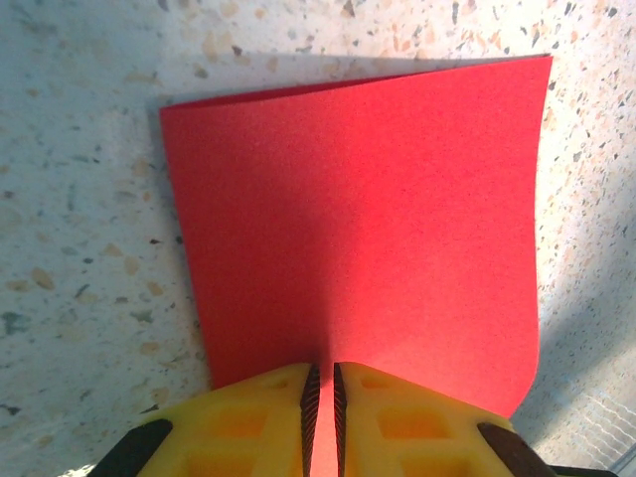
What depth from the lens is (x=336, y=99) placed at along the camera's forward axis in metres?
0.07

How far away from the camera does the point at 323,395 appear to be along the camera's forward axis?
9.6 centimetres

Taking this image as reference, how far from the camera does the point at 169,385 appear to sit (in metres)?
0.07

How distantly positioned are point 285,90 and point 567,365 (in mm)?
209

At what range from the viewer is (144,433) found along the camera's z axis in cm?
6.0

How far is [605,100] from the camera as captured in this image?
11.7 cm

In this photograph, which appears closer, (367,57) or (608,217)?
(367,57)

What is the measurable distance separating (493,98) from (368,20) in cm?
3.9

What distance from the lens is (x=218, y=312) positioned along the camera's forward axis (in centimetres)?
7.2

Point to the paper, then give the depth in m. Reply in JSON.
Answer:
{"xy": [358, 219], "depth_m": 0.080}

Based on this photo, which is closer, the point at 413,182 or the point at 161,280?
the point at 161,280

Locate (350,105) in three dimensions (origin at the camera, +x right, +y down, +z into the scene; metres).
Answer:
(0.006, -0.024, 0.069)

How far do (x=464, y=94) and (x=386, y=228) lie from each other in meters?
0.03

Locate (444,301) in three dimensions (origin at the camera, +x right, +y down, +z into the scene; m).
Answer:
(0.035, 0.017, 0.106)

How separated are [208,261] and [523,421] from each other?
7.73 inches

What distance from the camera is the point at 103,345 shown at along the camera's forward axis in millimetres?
62

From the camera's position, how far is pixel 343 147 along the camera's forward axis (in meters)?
0.07

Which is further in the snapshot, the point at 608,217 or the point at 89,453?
the point at 608,217
